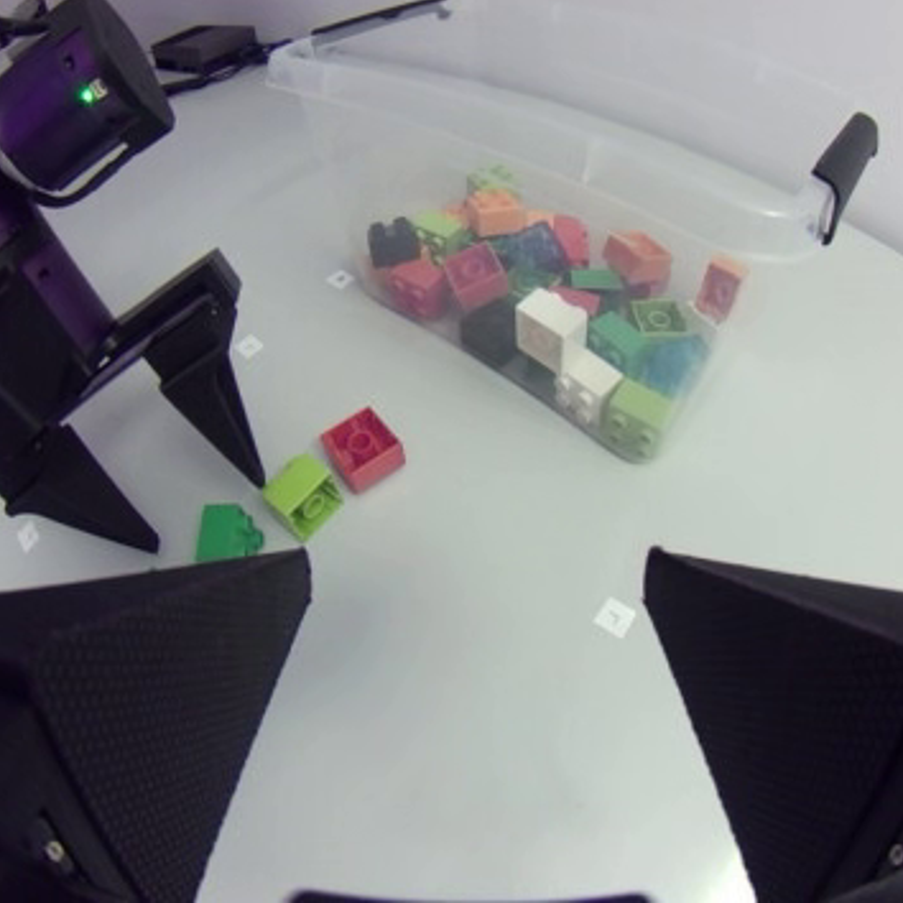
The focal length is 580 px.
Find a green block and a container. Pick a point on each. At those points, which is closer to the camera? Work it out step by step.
Green block: pixel (299, 493), depth ≈ 26.2 cm
Container: pixel (526, 121), depth ≈ 17.8 cm
Compare the depths: 17.8 < 26.2
Closer: container
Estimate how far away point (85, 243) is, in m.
0.47
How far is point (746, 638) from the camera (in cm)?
7.0
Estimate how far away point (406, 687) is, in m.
0.24
